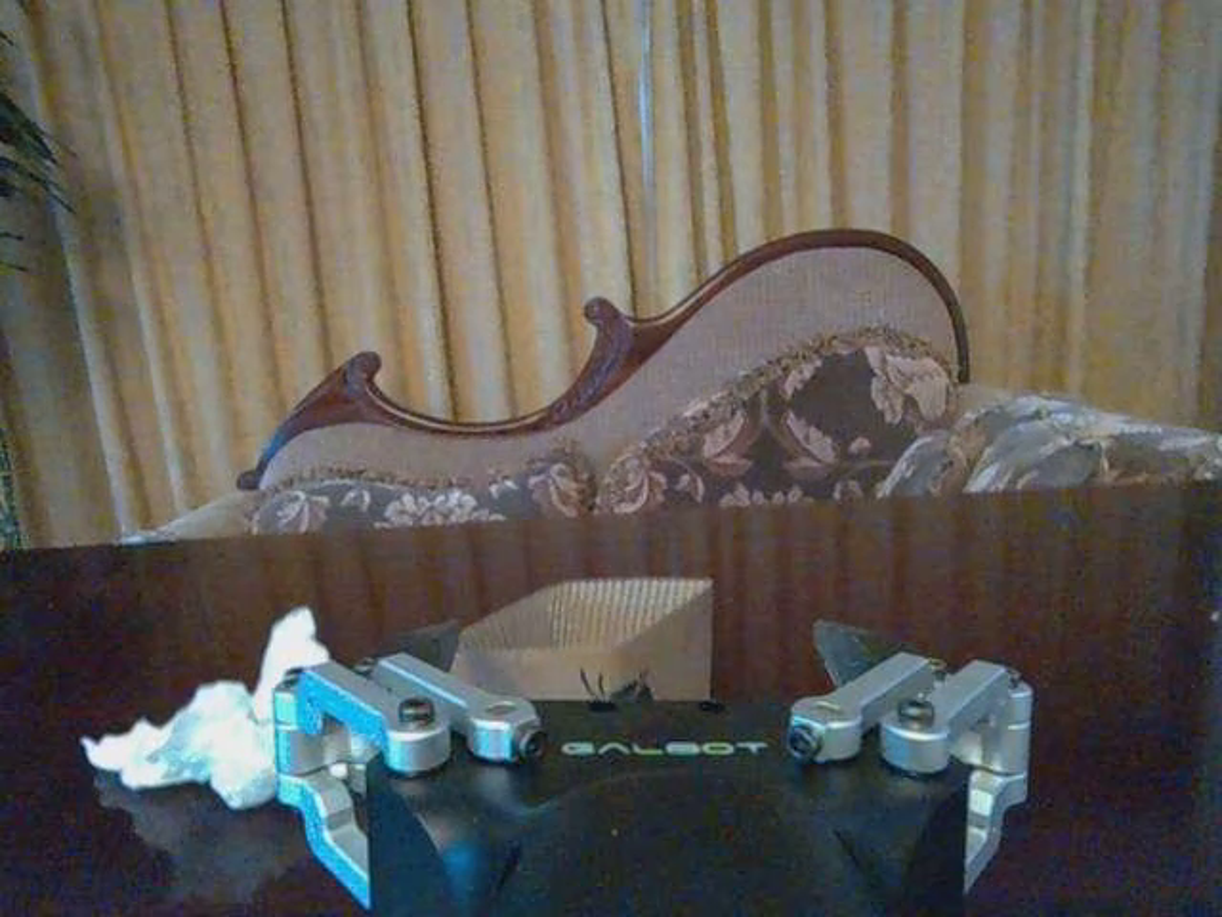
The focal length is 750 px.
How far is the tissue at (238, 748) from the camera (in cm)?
25.6
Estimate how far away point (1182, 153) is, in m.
2.05
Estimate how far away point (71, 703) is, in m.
0.33
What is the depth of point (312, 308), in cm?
223.6
